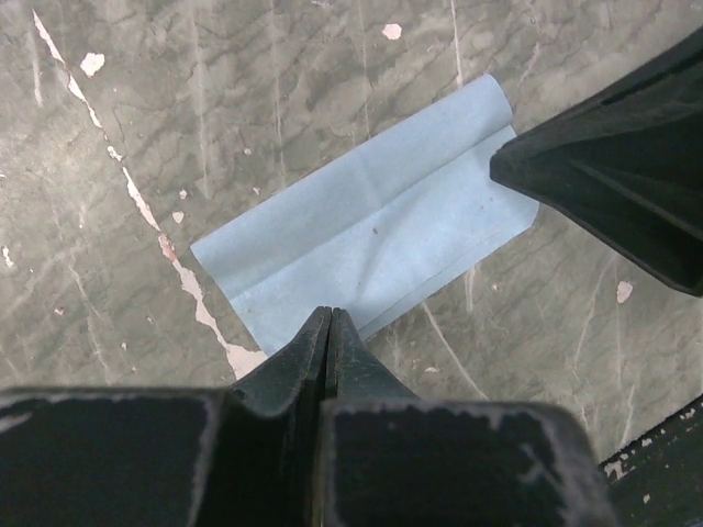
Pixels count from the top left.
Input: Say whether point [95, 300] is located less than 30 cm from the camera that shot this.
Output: Yes.
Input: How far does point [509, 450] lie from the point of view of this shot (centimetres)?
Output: Depth: 3.1 cm.
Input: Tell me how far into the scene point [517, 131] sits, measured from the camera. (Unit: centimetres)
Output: 18.7 cm from the camera.
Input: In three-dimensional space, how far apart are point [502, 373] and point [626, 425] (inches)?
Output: About 3.0 in apart.
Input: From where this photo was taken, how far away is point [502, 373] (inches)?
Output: I'd estimate 7.7 in.
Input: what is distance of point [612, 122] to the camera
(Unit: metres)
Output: Looks like 0.114 m.
